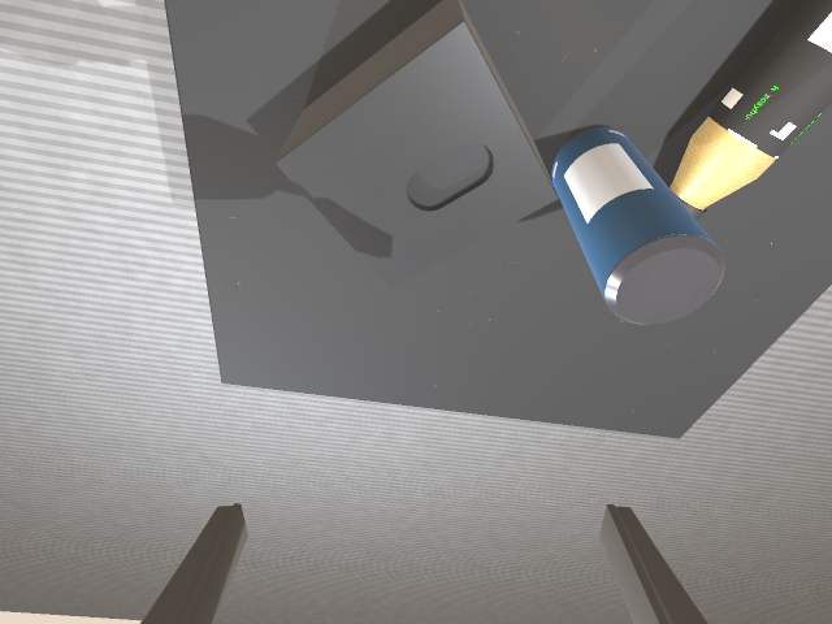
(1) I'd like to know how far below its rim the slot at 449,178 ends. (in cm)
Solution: 0.5 cm
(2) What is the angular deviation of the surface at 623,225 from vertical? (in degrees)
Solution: 0 degrees
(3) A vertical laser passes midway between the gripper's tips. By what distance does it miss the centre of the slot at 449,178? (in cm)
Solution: 2.5 cm
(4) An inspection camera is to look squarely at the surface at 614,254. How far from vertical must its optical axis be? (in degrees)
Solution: 90 degrees
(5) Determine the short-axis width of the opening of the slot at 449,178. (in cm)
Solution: 2.5 cm
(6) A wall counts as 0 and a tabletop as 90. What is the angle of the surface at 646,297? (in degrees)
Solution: 90 degrees
